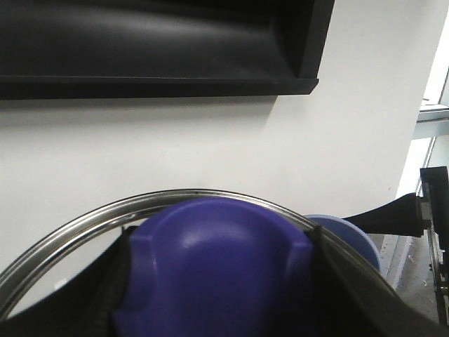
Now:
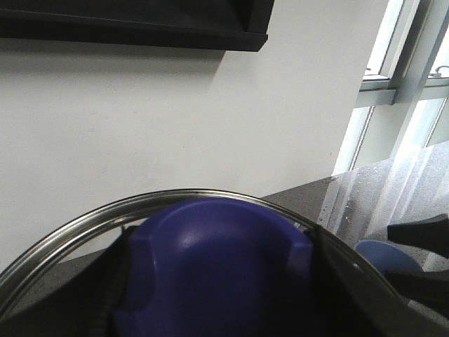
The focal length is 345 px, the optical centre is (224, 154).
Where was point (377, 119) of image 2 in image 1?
[440, 150]
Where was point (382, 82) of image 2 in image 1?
[443, 112]
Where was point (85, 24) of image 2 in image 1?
[159, 84]
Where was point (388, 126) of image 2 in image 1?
out of view
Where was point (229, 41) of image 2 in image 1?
[281, 87]
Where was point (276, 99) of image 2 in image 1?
[328, 136]
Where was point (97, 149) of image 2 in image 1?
[164, 188]
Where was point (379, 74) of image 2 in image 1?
[439, 103]
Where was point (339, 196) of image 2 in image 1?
hidden
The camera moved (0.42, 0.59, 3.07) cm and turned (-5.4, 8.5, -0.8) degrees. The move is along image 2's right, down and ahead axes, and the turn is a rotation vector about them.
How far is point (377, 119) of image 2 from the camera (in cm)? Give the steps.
In image 1: (440, 150)
Lens distortion: small
Corrected for the turn = (440, 150) rotated by (5.4, -8.5, 0.8) degrees = (375, 121)
Disparity in x = 375 − 377 = -2 px, too small to triangulate
Depth ≈ 158.5 cm
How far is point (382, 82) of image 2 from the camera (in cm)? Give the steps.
In image 1: (443, 112)
Lens distortion: small
Corrected for the turn = (443, 112) rotated by (5.4, -8.5, 0.8) degrees = (380, 86)
Disparity in y = 86 − 82 = 4 px, too small to triangulate
Depth ≈ 145.6 cm
